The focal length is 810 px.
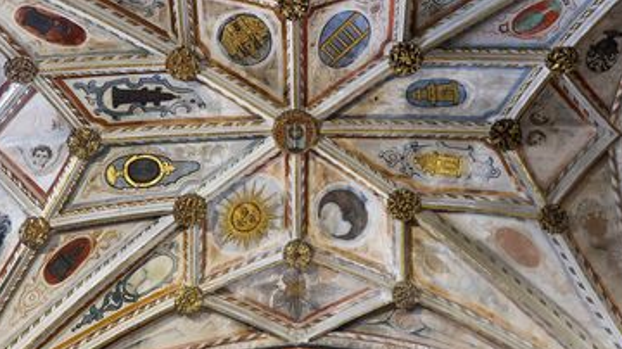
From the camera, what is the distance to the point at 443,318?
11.3 meters

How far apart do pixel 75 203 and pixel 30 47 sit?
223 centimetres

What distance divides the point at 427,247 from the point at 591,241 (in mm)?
2218

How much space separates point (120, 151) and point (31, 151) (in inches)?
45.4

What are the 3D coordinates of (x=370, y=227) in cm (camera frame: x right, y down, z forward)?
(86, 76, 1174)

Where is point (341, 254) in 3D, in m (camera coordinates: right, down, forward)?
(0.44, 1.16, 11.82)

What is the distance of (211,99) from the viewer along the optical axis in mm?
11120

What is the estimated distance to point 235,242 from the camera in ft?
38.7

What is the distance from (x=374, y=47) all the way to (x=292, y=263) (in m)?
3.32

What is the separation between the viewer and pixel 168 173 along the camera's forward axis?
11.5 meters

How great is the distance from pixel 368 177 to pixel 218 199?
2.18m

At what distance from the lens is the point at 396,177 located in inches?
457

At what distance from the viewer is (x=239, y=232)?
11802 mm

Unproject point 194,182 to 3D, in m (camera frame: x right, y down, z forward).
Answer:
(-1.66, 0.11, 11.59)

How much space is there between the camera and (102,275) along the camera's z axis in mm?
11044

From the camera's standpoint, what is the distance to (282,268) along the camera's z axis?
39.0ft

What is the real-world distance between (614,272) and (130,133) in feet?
21.9

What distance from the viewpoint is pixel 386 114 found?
11.3 meters
